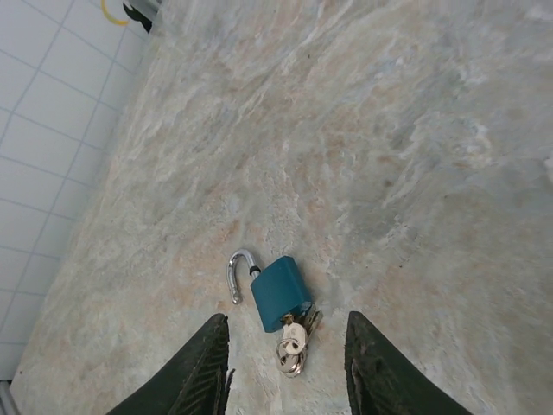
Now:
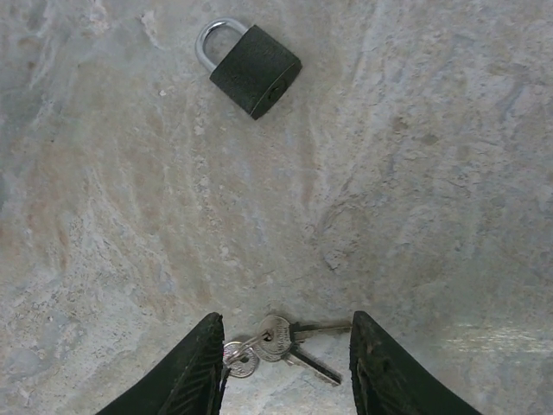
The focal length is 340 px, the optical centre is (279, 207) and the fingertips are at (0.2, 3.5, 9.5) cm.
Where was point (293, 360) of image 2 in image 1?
out of view
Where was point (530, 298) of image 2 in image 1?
out of view
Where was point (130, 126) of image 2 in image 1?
[511, 284]
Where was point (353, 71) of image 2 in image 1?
out of view
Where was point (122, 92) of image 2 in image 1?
[503, 240]
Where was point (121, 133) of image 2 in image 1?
[496, 288]
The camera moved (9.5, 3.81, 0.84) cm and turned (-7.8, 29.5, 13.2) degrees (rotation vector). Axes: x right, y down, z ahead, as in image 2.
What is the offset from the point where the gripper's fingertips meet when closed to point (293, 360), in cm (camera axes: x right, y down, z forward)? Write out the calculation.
Same point in image 1: out of view, so can't triangulate
Depth by eye: about 13.9 cm
Right of the camera = (x - centre x) * depth / focal length = (293 - 279) * 13.9 / 340 = 0.6 cm
Down from the camera = (y - centre y) * depth / focal length = (360 - 207) * 13.9 / 340 = 6.3 cm
Offset = (right, down, depth) - fingertips = (0.6, 6.3, 13.9) - (0.2, 3.5, 9.5) = (0.4, 2.8, 4.4) cm
Between the fingers? no
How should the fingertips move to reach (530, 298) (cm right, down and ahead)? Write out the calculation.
Same point in image 1: out of view, so can't triangulate
Depth by eye: about 12.1 cm
Right of the camera: about 9.1 cm
Down from the camera: about 3.3 cm
Offset = (right, down, depth) - fingertips = (9.1, 3.3, 12.1) - (0.2, 3.5, 9.5) = (8.9, -0.2, 2.6) cm
Between the fingers? no
